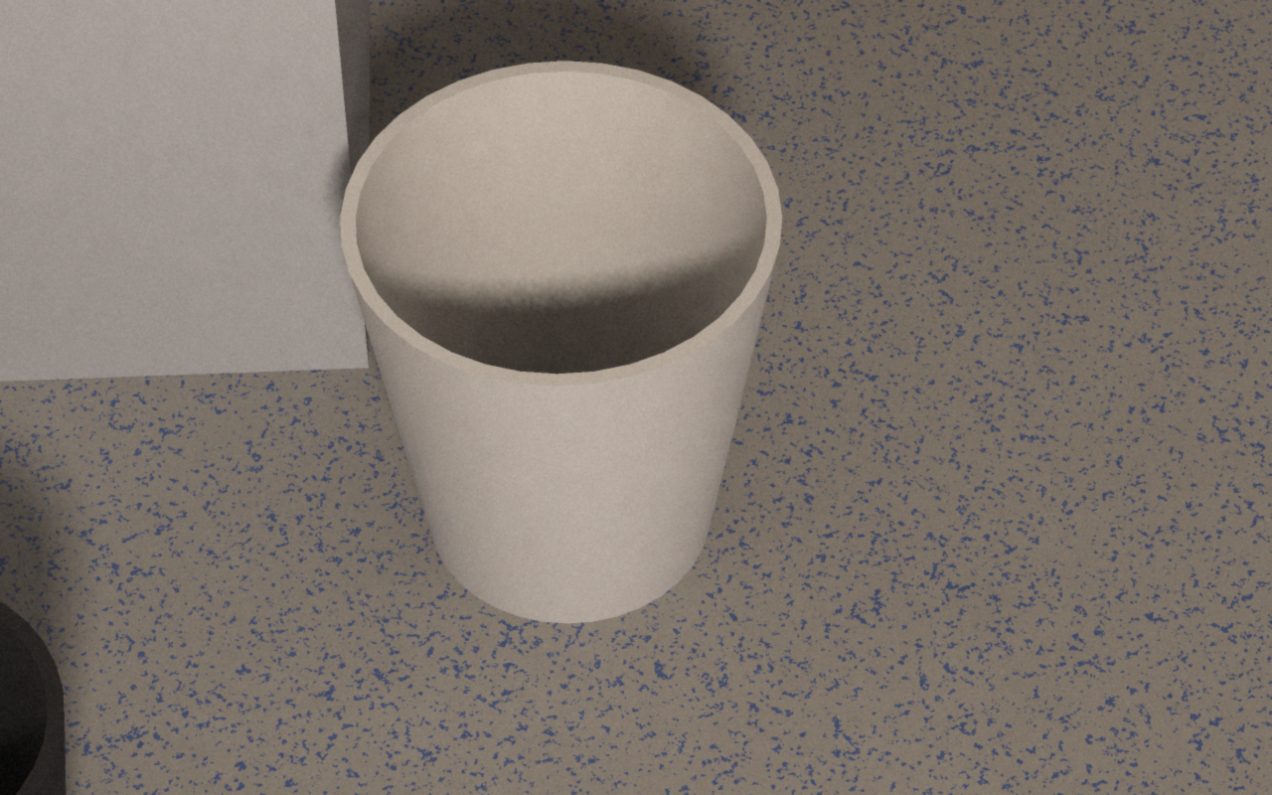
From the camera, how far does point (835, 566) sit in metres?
0.794

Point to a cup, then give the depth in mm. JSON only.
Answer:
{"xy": [563, 278], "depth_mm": 796}

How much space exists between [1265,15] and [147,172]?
0.932ft

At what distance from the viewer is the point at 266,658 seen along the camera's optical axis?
0.780 meters

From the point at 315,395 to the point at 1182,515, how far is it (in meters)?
0.191

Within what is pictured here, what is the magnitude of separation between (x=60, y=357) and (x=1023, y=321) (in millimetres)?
214

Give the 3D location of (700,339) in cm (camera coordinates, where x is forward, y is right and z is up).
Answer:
(71.3, 1.2, 1.1)

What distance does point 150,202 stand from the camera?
787 millimetres

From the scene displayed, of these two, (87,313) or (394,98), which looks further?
(394,98)

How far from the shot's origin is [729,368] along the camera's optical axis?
73.2cm

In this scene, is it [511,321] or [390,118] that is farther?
[390,118]

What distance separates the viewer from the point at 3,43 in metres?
0.750

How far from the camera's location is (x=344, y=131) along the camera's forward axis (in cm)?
77.3

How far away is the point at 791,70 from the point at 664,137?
0.132 meters

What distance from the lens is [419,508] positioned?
0.805 meters

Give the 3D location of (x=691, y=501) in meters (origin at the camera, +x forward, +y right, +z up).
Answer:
(0.764, 0.011, -0.021)

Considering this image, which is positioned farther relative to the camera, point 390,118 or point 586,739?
point 390,118

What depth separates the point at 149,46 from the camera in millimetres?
752
